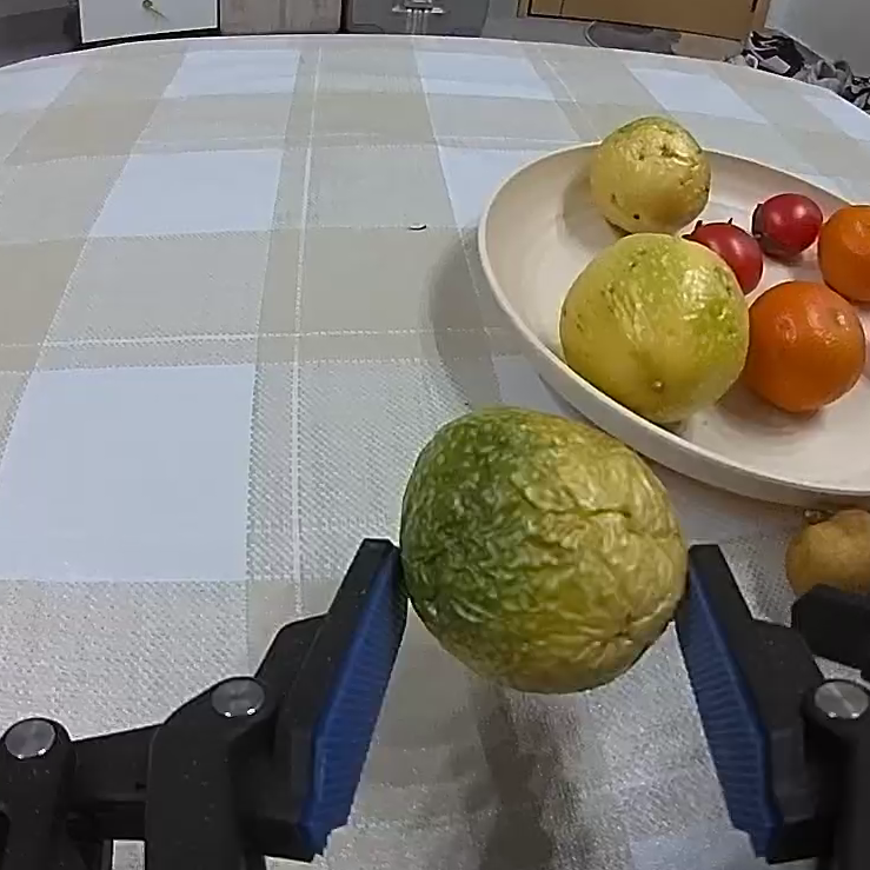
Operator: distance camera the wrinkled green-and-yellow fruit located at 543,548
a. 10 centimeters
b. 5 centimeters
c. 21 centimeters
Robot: a
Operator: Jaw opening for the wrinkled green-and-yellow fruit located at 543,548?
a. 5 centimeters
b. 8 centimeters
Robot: a
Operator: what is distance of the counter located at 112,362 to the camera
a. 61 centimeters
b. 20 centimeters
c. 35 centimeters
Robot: b
